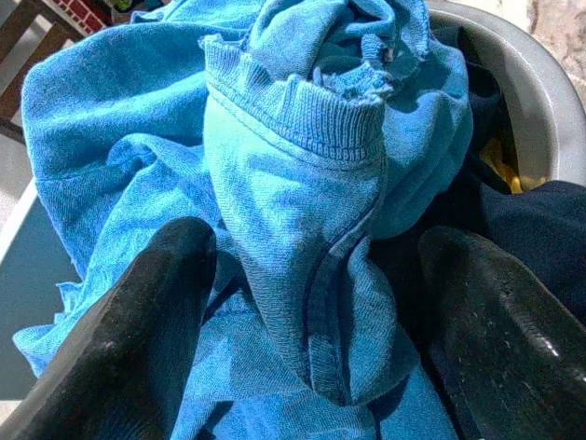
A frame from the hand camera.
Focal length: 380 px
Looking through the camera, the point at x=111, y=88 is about 133 millimetres away.
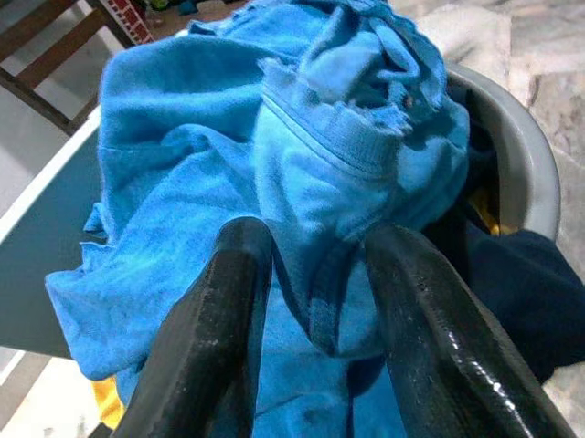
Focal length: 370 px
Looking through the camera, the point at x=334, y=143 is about 107 millimetres away.
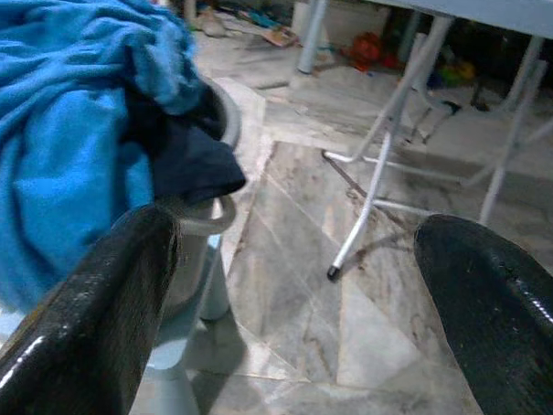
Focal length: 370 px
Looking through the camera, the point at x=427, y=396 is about 838 millimetres away.
